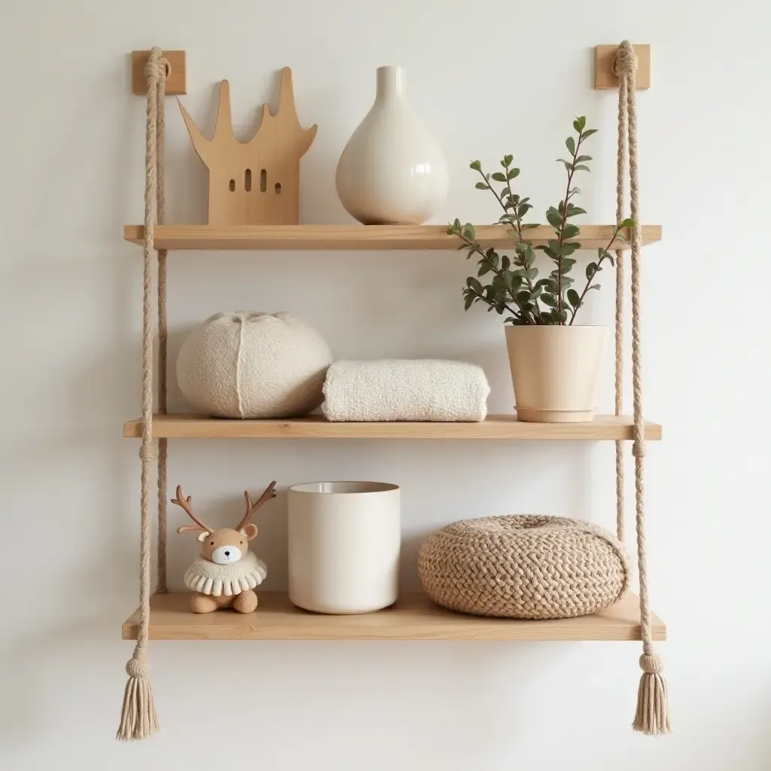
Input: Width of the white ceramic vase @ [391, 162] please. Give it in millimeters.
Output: The real width of the white ceramic vase @ [391, 162] is roughly 123 mm.
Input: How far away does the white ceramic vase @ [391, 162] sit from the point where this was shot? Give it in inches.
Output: From the viewpoint of this photo, the white ceramic vase @ [391, 162] is 62.0 in away.
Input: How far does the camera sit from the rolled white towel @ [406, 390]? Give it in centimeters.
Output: The rolled white towel @ [406, 390] has a depth from the camera of 155.9 cm.
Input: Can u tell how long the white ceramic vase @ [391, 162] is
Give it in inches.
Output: The estimated length of the white ceramic vase @ [391, 162] is 7.1 in.
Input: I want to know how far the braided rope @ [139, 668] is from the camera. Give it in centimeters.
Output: The camera is separated from the braided rope @ [139, 668] by 156.2 cm.
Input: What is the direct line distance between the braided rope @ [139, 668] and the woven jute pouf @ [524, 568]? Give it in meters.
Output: A string stretched from the braided rope @ [139, 668] to the woven jute pouf @ [524, 568] would measure 0.449 m.
